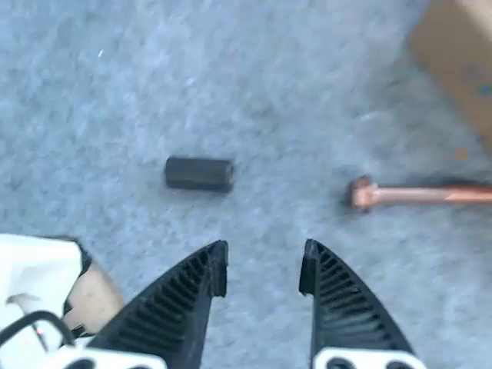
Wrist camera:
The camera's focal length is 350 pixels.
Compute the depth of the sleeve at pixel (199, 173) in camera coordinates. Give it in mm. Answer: It's 175 millimetres away.
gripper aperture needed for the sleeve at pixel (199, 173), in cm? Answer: About 1.7 centimetres.
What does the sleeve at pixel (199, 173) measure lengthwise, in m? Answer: I'd guess 0.035 metres.
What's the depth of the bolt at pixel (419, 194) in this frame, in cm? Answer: Looks like 17.2 centimetres.
